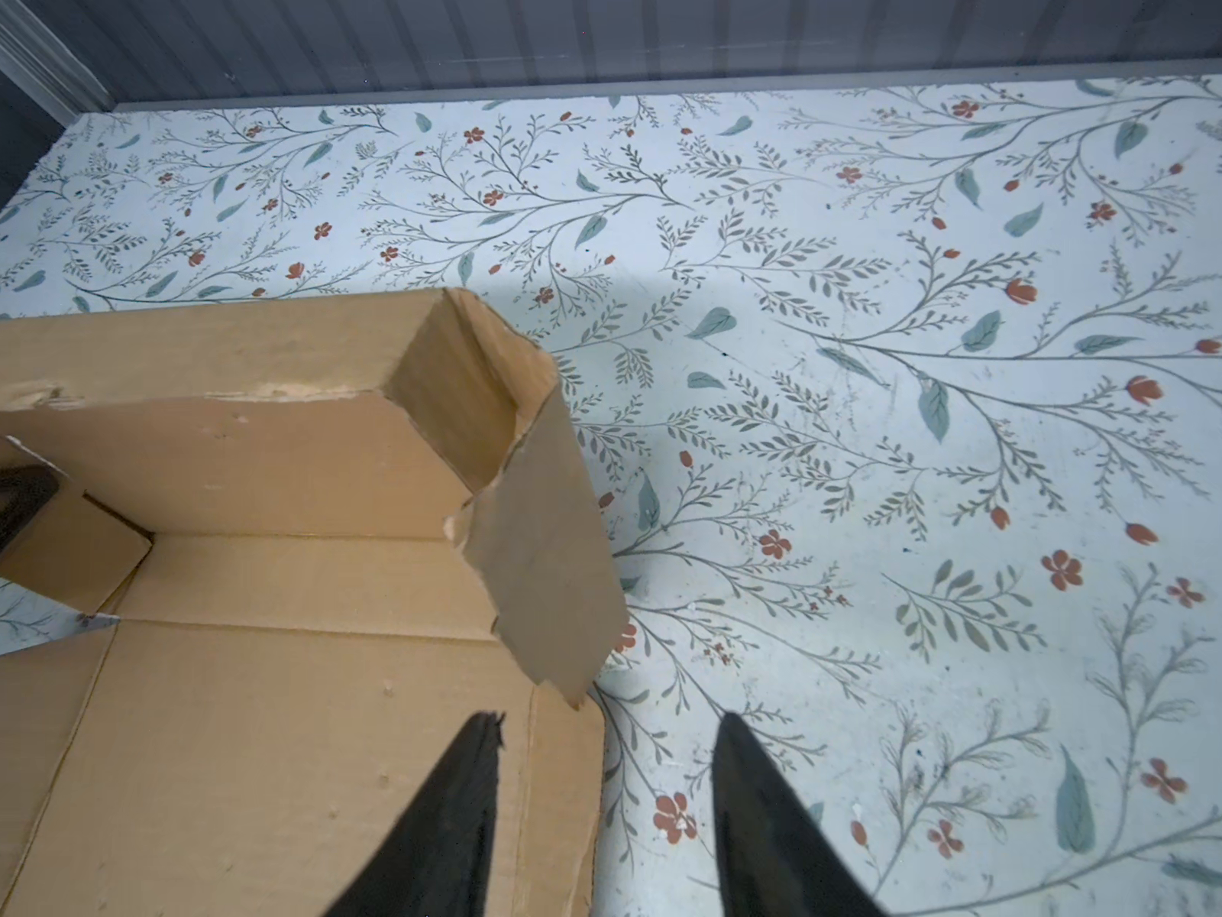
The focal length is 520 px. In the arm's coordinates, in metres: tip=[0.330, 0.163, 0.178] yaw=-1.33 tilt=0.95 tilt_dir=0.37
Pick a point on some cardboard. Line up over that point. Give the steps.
Cardboard: pixel (399, 606)
Spot straight below the gripper: (660, 730)
Offset right in the image ~ -0.137 m
Offset up in the image ~ 0.056 m
Image right, in the arm's axes = (cos(yaw), sin(yaw)) = (cos(-1.33), sin(-1.33)) = (0.238, -0.971)
Image up, in the arm's axes = (-sin(yaw), cos(yaw)) = (0.971, 0.238)
Move = offset right * image right + offset up * image up = -0.137 * (0.238, -0.971) + 0.056 * (0.971, 0.238) = (0.022, 0.146) m
Goal = tip + move = (0.330, 0.163) + (0.022, 0.146) = (0.352, 0.309) m
Distance to move = sqrt(0.022**2 + 0.146**2) = 0.148 m
Lined up before the move (within 0.02 m)? 0.148 >= 0.02, so no
